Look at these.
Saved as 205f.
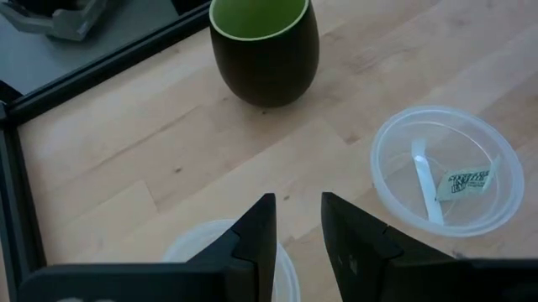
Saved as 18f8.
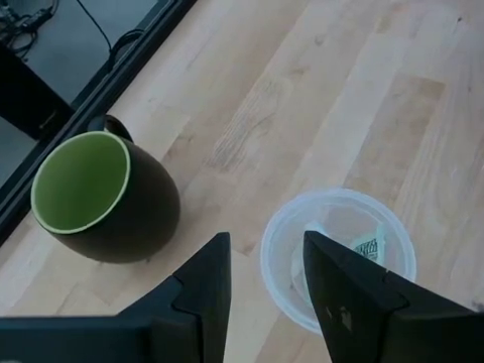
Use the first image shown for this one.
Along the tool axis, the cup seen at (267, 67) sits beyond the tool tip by 0.144 meters.
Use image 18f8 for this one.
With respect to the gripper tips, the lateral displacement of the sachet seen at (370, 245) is 0.093 meters to the right.
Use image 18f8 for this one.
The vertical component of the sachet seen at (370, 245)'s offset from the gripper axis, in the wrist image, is 0.073 meters down.
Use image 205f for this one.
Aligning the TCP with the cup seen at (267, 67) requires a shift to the left.
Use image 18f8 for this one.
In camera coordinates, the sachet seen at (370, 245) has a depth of 0.248 meters.
